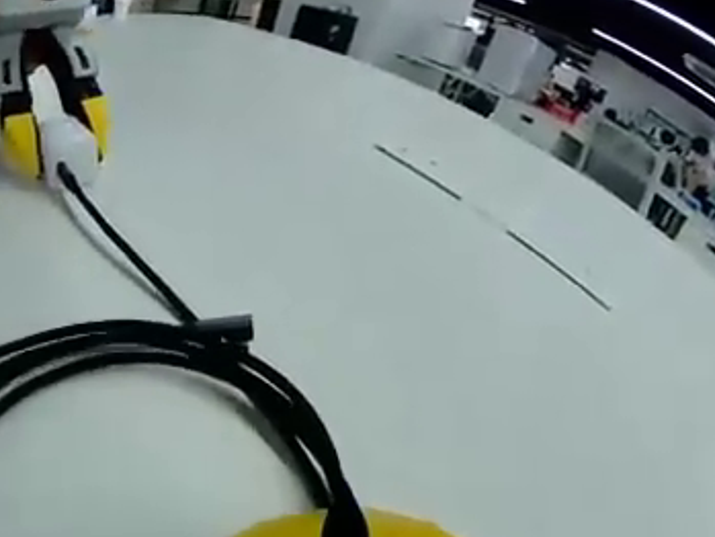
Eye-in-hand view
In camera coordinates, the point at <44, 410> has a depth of 0.121 m.
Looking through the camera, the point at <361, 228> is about 0.304 m away.
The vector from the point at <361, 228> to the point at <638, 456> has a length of 0.235 m.
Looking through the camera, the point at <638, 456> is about 0.193 m away.
